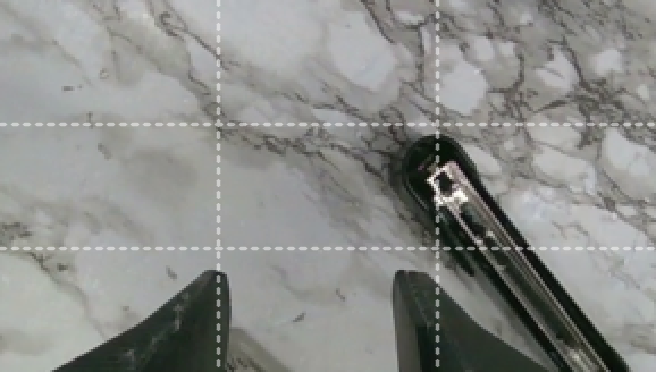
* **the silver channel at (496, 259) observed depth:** 0.260 m
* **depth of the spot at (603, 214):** 0.296 m
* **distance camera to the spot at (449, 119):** 0.275 m
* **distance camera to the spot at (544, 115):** 0.283 m
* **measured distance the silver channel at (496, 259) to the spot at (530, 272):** 0.016 m
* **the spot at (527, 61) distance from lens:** 0.278 m
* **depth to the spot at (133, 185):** 0.255 m
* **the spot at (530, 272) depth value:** 0.263 m
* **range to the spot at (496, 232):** 0.257 m
